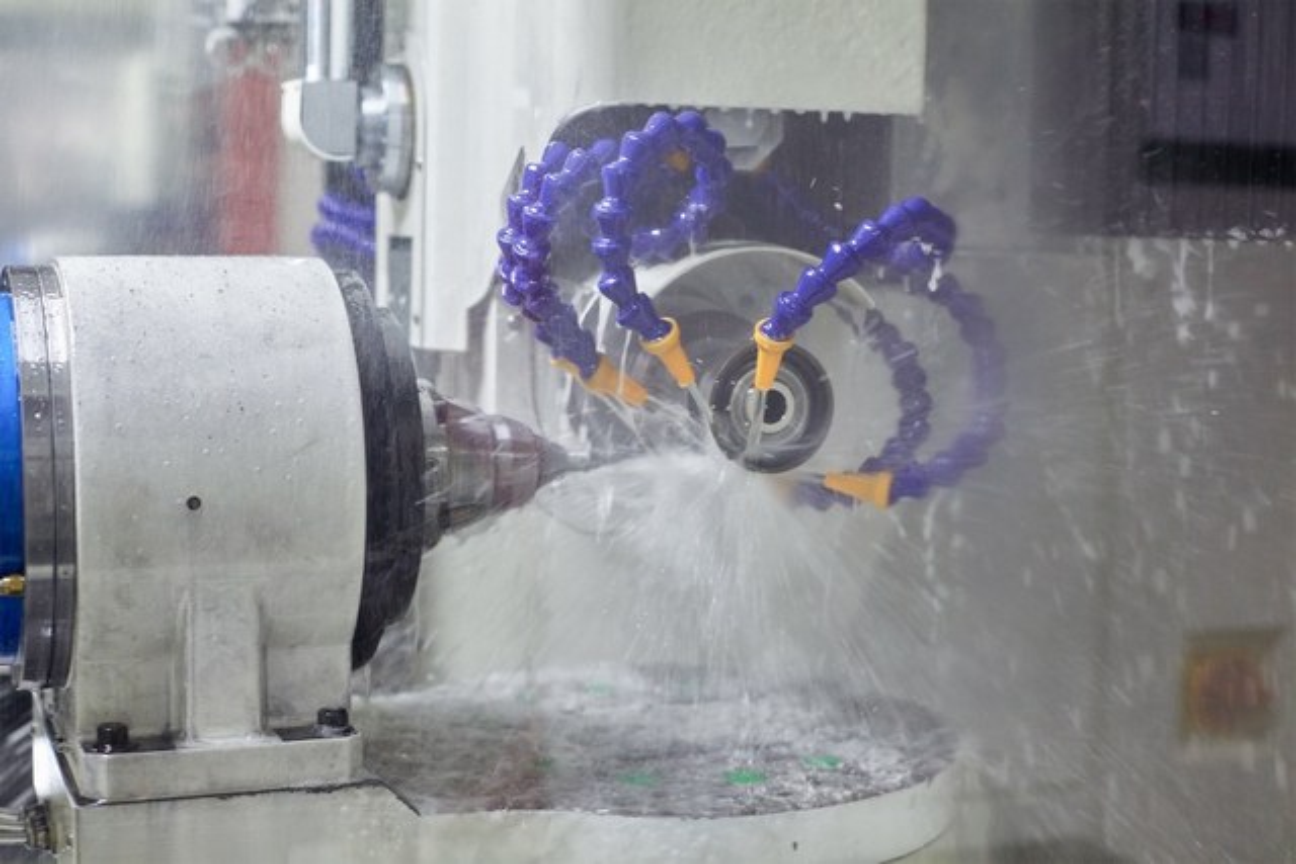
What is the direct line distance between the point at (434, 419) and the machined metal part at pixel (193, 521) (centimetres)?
Approximately 15.5 centimetres
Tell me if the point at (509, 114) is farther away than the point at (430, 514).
Yep
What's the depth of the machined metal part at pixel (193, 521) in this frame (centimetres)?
Approximately 109.1 centimetres
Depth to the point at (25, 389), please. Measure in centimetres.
Approximately 107.9 centimetres
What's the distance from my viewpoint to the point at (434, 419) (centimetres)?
Approximately 118.5 centimetres
